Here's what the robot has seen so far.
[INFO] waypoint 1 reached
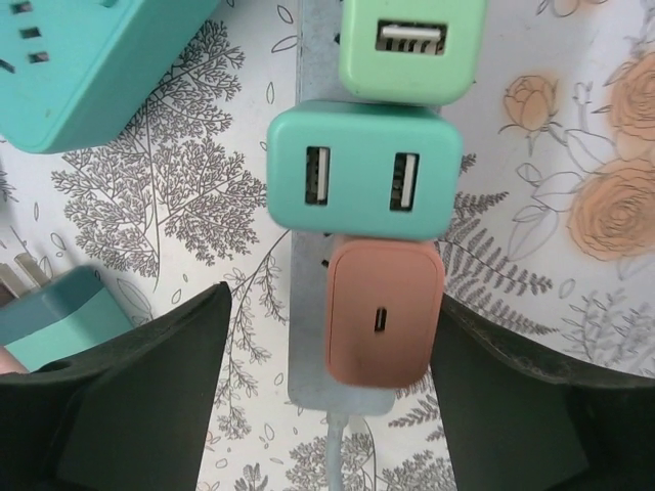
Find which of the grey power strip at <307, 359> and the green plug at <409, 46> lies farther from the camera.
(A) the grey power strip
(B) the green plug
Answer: A
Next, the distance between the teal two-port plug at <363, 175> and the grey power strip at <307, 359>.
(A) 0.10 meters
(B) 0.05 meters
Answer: A
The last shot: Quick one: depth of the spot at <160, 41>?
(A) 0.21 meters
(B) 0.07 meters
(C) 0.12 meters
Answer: C
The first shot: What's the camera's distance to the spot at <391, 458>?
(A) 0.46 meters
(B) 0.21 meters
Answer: B
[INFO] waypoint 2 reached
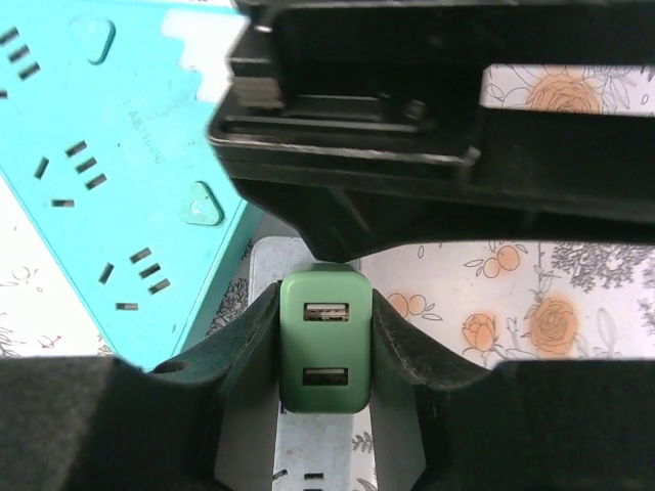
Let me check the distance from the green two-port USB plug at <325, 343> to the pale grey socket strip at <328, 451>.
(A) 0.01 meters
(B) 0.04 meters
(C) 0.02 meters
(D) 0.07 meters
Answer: D
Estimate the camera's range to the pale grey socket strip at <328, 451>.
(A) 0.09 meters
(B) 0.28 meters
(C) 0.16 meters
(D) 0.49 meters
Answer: C
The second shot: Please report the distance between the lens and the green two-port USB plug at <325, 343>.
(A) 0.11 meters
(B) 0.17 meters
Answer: A
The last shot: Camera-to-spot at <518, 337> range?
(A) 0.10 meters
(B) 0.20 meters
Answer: B
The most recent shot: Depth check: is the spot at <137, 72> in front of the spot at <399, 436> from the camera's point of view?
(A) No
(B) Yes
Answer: A
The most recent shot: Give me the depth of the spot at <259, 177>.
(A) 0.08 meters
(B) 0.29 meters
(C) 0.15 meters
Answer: A
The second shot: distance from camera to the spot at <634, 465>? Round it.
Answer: 0.03 meters.
